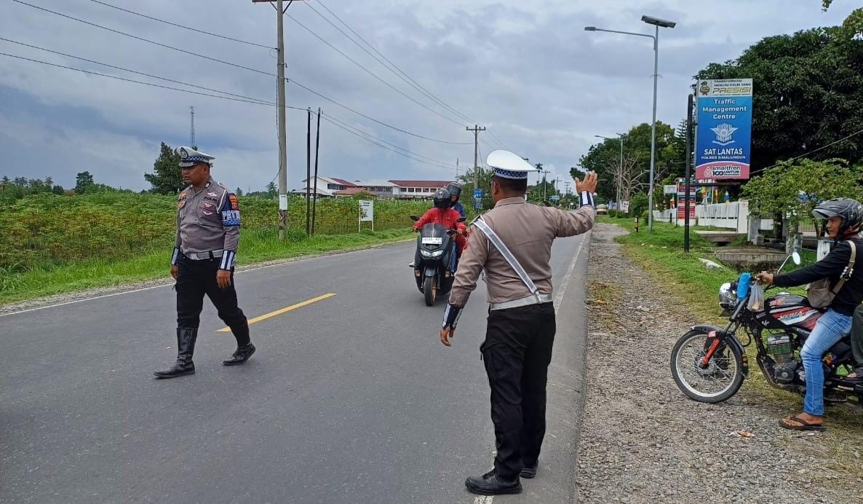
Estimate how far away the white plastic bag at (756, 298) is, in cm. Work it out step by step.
Opposite edges: (756, 281), (754, 311)
True size ≈ 23.6 cm
Apparent size = sqrt((756 - 754)^2 + (311 - 281)^2) = 30 px
Focal length ≈ 620 px
Distance = focal length * true size / apparent size = 620 * 23.6 / 30 = 487.7 cm
